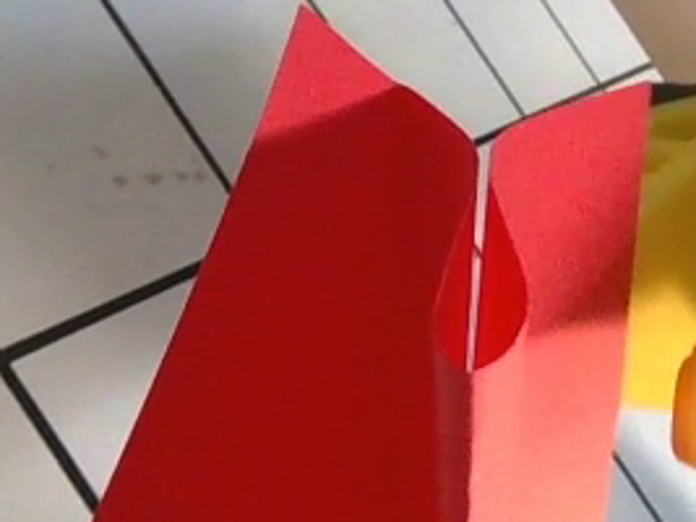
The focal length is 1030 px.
Operator: Depth to the spot at <368, 272>, please.
Robot: 11.5 cm
Operator: i need the depth for the spot at <387, 97>
Robot: 12.1 cm
Operator: How far back from the lens is the spot at <361, 366>?
Robot: 11.4 cm
Operator: What is the Euclidean distance between the spot at <671, 267> and the spot at <368, 272>?
Robot: 6.4 cm
Operator: How long would a straight line from the spot at <155, 74> to the spot at <43, 259> be?
Robot: 8.6 cm
Operator: the depth at the spot at <11, 254>?
Robot: 25.9 cm
